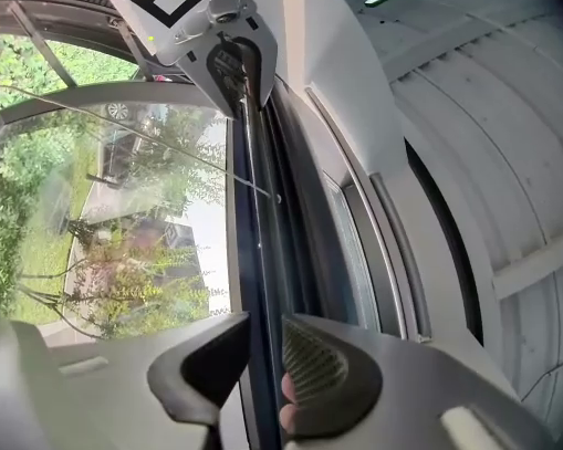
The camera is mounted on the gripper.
Operator: For this image, determine the depth of the spot at pixel (399, 229).
a) 21.5 cm
b) 44.0 cm
c) 30.8 cm
d) 63.0 cm
Robot: d
Operator: For this image, determine the depth of the spot at pixel (353, 236).
a) 78.5 cm
b) 156.3 cm
Robot: a
Operator: For this image, determine the depth of the spot at pixel (372, 159).
a) 66.8 cm
b) 38.9 cm
c) 114.6 cm
Robot: a
